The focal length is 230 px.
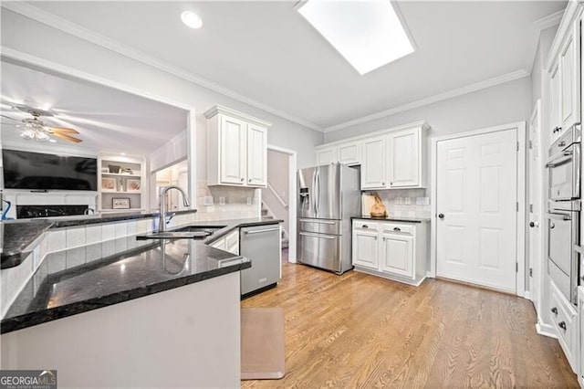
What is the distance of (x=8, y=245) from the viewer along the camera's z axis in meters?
0.62

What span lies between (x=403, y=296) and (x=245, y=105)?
3.19 m

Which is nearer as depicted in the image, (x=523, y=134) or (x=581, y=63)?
(x=581, y=63)

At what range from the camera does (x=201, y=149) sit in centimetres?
282

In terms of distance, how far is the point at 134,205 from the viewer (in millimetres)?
2402

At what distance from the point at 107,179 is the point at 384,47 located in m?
3.02

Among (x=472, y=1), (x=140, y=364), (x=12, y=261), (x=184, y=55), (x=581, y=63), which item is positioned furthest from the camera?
(x=184, y=55)

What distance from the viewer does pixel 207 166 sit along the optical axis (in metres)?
2.85

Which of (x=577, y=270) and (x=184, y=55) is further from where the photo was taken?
(x=184, y=55)

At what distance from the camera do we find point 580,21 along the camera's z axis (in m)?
1.24

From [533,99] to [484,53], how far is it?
79cm

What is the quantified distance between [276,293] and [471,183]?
2807 mm

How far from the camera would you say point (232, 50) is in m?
2.31

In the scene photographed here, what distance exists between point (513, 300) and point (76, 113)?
4685 millimetres

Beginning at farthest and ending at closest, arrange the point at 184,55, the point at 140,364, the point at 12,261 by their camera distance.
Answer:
the point at 184,55, the point at 140,364, the point at 12,261

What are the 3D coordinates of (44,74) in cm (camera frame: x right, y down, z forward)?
(-199, -97, 187)

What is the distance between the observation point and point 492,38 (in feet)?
7.03

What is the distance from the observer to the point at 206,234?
183 cm

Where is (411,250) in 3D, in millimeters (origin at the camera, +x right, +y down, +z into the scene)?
(1538, 720, 2975)

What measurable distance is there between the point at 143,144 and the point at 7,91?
3.13ft

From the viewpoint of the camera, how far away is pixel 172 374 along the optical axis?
75 centimetres

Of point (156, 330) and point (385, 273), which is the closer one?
point (156, 330)

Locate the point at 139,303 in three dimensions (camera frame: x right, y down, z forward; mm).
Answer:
(-455, 325, 691)
